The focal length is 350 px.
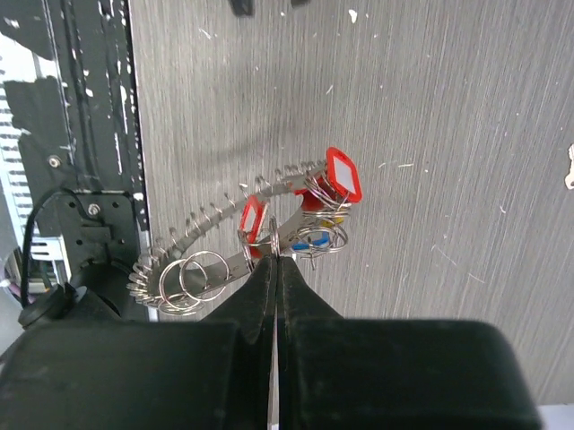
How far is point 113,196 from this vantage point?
34.4 centimetres

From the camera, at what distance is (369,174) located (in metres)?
0.369

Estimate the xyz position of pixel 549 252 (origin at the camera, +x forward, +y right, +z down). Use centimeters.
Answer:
(43.5, 33.4, 4.1)

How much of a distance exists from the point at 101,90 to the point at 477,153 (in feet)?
1.238

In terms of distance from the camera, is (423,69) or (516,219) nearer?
(423,69)

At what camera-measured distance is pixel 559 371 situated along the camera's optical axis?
0.522m

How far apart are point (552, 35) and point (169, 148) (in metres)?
0.383

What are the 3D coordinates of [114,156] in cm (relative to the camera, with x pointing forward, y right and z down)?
(33.1, -15.9, -5.9)

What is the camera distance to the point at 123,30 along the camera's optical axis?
0.294 m

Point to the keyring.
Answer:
[202, 224]

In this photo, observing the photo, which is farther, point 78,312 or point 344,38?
point 344,38

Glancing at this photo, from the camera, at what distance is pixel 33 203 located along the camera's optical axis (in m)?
0.339

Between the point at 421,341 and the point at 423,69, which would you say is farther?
the point at 423,69

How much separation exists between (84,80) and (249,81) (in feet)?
0.472

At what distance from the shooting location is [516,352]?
0.497 m

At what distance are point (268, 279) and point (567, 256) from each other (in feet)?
1.623

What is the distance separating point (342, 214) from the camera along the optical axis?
192 millimetres

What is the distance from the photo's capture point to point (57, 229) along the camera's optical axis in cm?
35.1
